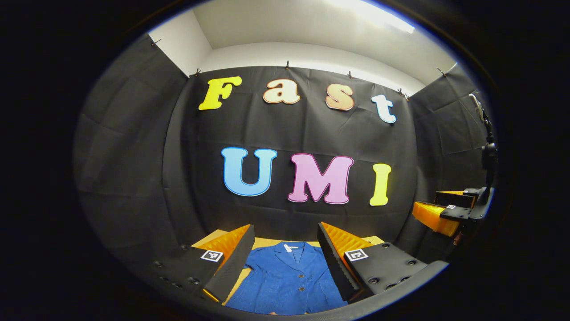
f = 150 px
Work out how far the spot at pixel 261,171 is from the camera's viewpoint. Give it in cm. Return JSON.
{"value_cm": 79.4}
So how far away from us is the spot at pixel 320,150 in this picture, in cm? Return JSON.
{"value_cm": 77.8}
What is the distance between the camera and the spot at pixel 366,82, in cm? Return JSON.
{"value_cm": 77.6}
